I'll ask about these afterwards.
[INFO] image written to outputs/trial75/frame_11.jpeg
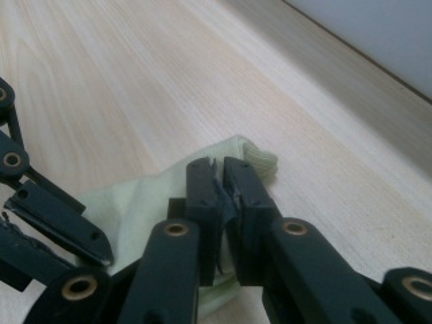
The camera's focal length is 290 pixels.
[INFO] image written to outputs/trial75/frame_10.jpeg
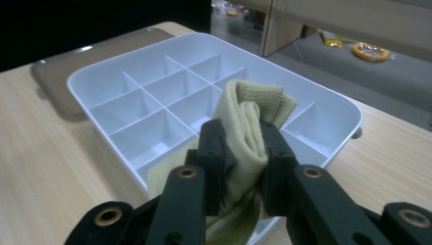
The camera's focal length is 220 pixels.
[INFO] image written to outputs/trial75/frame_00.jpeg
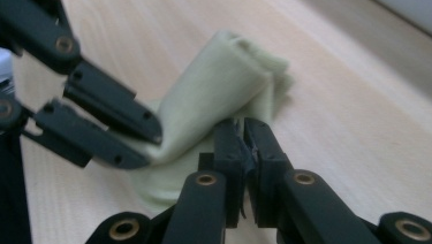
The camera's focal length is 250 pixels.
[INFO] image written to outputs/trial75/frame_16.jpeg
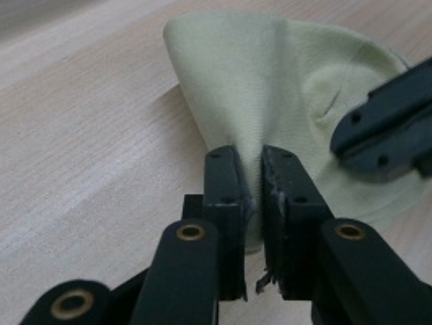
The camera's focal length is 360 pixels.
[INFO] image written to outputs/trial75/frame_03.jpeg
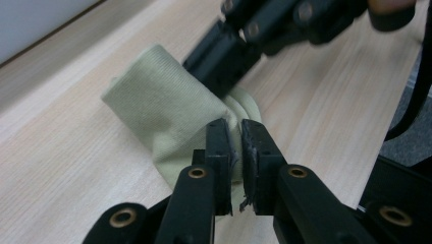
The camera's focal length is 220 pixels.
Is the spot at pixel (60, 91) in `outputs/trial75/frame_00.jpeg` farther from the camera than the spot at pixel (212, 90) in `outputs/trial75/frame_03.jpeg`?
yes
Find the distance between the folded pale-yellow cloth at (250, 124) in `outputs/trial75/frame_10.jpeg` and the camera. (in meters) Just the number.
0.091
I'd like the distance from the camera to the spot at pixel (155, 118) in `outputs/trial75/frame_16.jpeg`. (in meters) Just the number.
0.139
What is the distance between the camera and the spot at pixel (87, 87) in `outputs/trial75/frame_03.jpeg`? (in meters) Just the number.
0.152
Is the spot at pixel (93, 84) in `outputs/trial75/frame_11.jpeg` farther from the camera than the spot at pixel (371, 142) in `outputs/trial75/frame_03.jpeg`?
yes
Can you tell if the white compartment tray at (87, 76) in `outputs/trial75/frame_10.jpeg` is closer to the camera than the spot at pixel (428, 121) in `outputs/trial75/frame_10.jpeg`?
yes
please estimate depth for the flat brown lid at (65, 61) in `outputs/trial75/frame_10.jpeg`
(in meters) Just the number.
0.463
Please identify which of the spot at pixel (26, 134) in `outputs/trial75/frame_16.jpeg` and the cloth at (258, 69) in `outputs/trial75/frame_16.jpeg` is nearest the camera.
cloth at (258, 69) in `outputs/trial75/frame_16.jpeg`
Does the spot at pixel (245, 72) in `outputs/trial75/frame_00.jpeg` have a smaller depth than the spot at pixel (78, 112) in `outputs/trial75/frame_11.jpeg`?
yes
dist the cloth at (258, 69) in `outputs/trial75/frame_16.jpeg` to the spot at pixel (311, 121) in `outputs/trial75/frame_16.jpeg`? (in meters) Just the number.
0.034
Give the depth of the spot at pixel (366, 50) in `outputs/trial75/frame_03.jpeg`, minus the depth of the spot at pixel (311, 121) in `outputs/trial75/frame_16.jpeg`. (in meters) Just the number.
0.055
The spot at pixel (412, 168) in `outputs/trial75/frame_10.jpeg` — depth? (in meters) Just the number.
0.288
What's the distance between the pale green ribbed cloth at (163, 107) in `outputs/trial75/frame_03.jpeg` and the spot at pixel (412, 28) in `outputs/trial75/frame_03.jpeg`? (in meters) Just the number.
0.232
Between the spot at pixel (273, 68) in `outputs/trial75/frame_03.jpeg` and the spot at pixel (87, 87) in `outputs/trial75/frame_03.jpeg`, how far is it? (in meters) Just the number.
0.134
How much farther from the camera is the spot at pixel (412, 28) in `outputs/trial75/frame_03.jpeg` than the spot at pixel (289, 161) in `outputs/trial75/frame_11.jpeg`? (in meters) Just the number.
0.048
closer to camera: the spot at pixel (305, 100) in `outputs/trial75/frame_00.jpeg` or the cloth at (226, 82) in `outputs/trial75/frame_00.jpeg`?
cloth at (226, 82) in `outputs/trial75/frame_00.jpeg`
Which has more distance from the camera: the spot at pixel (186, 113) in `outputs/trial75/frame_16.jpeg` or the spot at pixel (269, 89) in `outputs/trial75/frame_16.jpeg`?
spot at pixel (186, 113) in `outputs/trial75/frame_16.jpeg`
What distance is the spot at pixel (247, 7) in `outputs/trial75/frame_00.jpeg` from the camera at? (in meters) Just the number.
0.182
